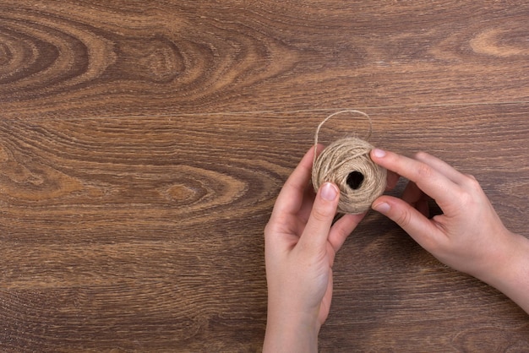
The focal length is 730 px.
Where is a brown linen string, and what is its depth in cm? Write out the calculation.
Pixel: (350, 171)
Endpoints: (328, 116), (366, 210)
Apparent size = √((366 − 328)² + (210 − 116)²) = 101 px
Physical size ≈ 8.6 cm
Depth = focal length × physical size ÷ apparent size = 730 × 8.6 ÷ 101 = 62.2 cm
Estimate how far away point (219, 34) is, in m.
0.73
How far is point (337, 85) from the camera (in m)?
0.72
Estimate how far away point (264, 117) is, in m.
0.72
